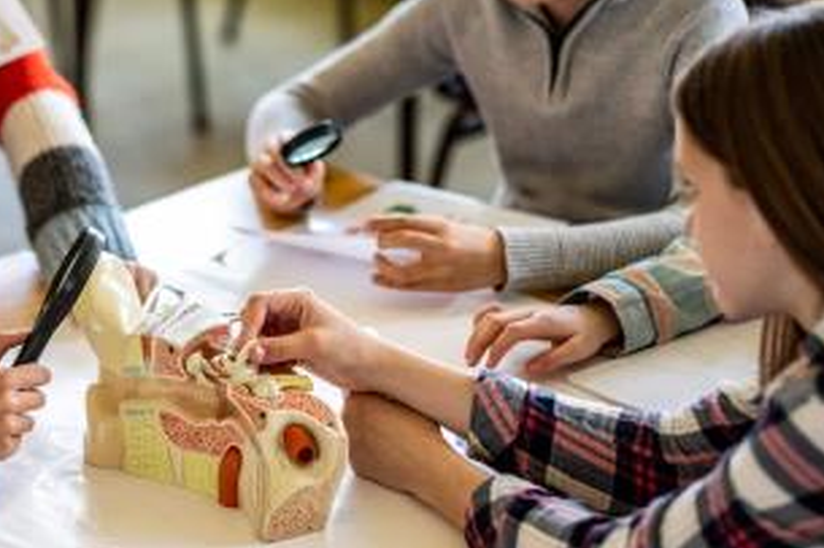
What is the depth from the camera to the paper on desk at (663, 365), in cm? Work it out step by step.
Edge pixels: (568, 381), (759, 323)
Real size across the view ~ 17.4 cm
Size in pixels = sqrt((759 - 568)**2 + (381 - 323)**2) = 200 px
Focal length ~ 1930 px
Distance from the camera = focal length * real size / size in pixels = 1930 * 17.4 / 200 = 167.9 cm
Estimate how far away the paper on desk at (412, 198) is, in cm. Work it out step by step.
Edge pixels: (233, 226), (555, 224)
Real size across the view ~ 33.2 cm
Size in pixels = sqrt((555 - 233)**2 + (226 - 224)**2) = 322 px
Distance from the camera = focal length * real size / size in pixels = 1930 * 33.2 / 322 = 199.0 cm
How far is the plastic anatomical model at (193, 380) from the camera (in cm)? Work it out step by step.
Edge pixels: (73, 318), (346, 458)
Real size across the view ~ 23.6 cm
Size in pixels = sqrt((346 - 73)**2 + (458 - 318)**2) = 307 px
Distance from the camera = focal length * real size / size in pixels = 1930 * 23.6 / 307 = 148.4 cm
